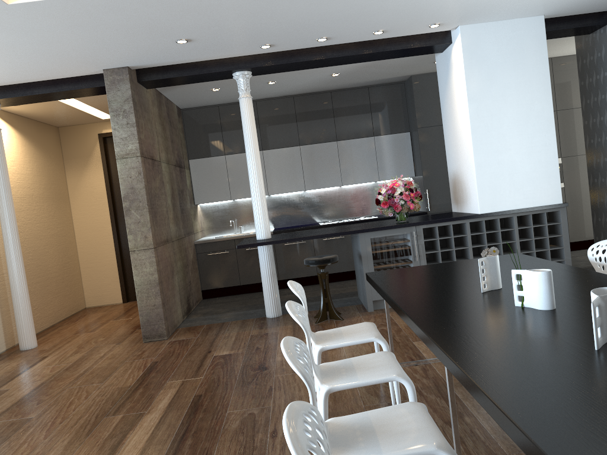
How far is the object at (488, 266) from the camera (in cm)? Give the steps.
Endpoints: (487, 248), (491, 290)
True size ≈ 23.7 cm
Size in pixels = √((491 - 487)² + (290 - 248)²) = 42 px
Focal length ≈ 530 px
Distance from the camera = focal length × true size / size in pixels = 530 × 23.7 / 42 = 299.1 cm
